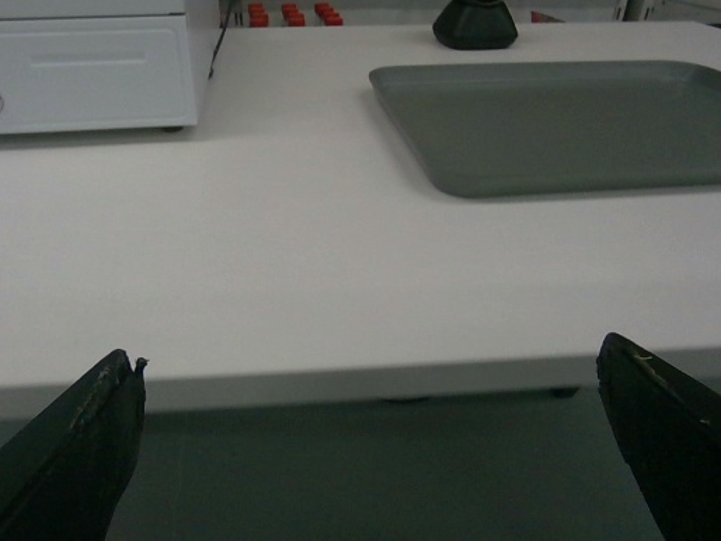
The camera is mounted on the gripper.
**Question:** Is the register at x=21, y=56 positioned to the left or right of the gripper in this frame? Tell me briefly.
**Answer:** Left, that's it.

**Question:** Camera distance of the register at x=21, y=56? Round it. Tell me briefly.
**Answer:** Around 41 cm.

